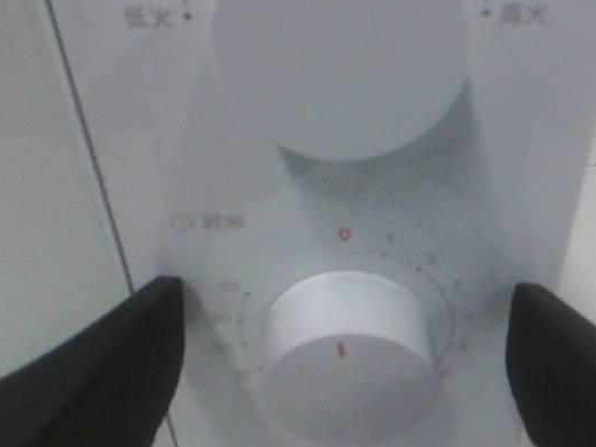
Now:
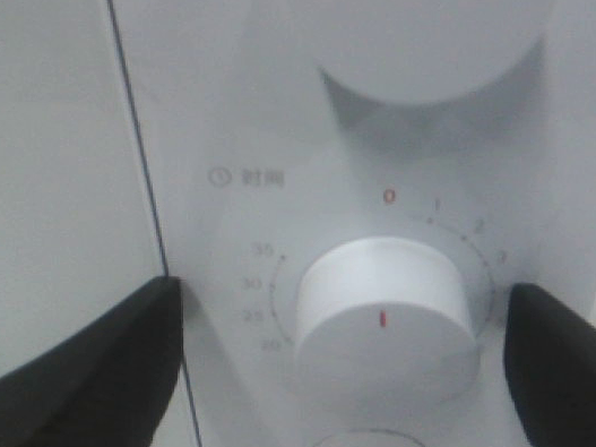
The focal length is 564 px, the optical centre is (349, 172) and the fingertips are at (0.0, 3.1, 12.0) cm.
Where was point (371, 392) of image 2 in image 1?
[338, 417]
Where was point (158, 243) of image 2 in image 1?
[128, 282]
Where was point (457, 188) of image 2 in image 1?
[407, 224]
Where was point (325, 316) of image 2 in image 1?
[287, 349]
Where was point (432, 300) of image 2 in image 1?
[388, 330]
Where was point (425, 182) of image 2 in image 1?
[377, 221]
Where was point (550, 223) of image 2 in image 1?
[500, 251]
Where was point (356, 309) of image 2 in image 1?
[316, 342]
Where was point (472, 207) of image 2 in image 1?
[423, 241]
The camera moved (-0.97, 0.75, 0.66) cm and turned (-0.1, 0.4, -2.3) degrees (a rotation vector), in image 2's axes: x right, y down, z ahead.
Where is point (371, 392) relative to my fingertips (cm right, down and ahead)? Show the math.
In image 1: (338, 417)
Lens distortion: small
Corrected for the turn = (338, 417) rotated by (0.1, -0.4, 2.3) degrees = (324, 415)
Disparity in x = 324 - 371 = -47 px
Pixels from centre = 324 - 349 = -25 px
Depth = (focal length * move right - pixels from centre * move ahead) / disparity = (564 * (-0.97) - (-25) * 0.66) / (-47) = (-547.08 - (-16.5)) / (-47) = -530.58 / (-47) = 11.3 cm
Right of the camera = (x - centre x) * depth / focal length = (371 - 349) * 11.3 / 564 = 0.4 cm
Down from the camera = (y - centre y) * depth / focal length = (392 - 172) * 11.3 / 564 = 4.4 cm
Offset = (right, down, depth) - fingertips = (0.4, 4.4, 11.3) - (0.0, 3.1, 12.0) = (0.4, 1.3, -0.7) cm
Between the fingers? yes
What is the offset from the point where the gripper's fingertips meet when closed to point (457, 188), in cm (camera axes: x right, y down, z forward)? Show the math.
In image 1: (407, 224)
Lens distortion: small
Corrected for the turn = (407, 224) rotated by (0.1, -0.4, 2.3) degrees = (401, 225)
Disparity in x = 401 - 457 = -56 px
Pixels from centre = 401 - 349 = 52 px
Depth = (focal length * move right - pixels from centre * move ahead) / disparity = (564 * (-0.97) - 52 * 0.66) / (-56) = (-547.08 - 34.32) / (-56) = -581.4 / (-56) = 10.4 cm
Right of the camera = (x - centre x) * depth / focal length = (457 - 349) * 10.4 / 564 = 2.0 cm
Down from the camera = (y - centre y) * depth / focal length = (188 - 172) * 10.4 / 564 = 0.3 cm
Offset = (right, down, depth) - fingertips = (2.0, 0.3, 10.4) - (0.0, 3.1, 12.0) = (2.0, -2.8, -1.6) cm
Between the fingers? no
